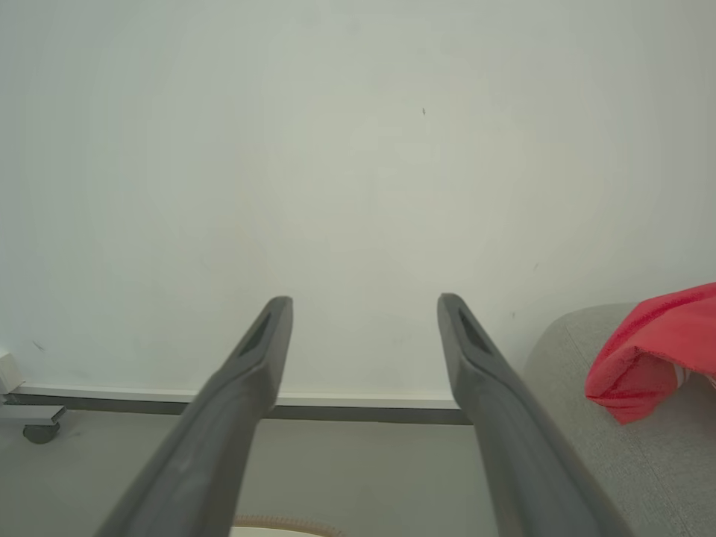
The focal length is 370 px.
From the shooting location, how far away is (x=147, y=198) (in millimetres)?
641

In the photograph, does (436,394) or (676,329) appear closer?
(676,329)

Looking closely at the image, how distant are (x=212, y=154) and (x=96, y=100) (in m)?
0.20

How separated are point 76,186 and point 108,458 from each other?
528mm

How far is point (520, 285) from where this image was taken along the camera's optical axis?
1.907 feet

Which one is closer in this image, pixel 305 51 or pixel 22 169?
pixel 305 51

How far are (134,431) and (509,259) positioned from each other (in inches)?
33.19

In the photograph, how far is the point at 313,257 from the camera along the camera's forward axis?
62.7 centimetres

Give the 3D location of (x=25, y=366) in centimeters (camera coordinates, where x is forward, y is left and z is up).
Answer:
(82.6, 75.7, -22.3)

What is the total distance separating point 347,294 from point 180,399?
1.505 ft

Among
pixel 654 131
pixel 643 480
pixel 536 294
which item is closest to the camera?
pixel 643 480

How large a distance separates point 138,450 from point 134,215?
469 mm

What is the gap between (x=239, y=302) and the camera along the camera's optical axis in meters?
0.68

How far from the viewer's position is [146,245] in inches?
26.46

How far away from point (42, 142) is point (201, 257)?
321 mm

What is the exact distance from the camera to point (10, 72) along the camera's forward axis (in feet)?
1.98

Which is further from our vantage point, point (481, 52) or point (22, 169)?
point (22, 169)

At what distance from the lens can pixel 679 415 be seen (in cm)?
27.3

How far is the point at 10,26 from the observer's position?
0.58 metres

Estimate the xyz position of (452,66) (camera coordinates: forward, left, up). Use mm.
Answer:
(498, -127, 271)

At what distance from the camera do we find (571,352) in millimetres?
408

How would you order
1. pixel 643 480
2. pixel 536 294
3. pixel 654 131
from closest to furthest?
pixel 643 480 → pixel 654 131 → pixel 536 294

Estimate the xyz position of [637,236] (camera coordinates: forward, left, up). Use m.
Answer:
(0.525, -0.423, 0.050)
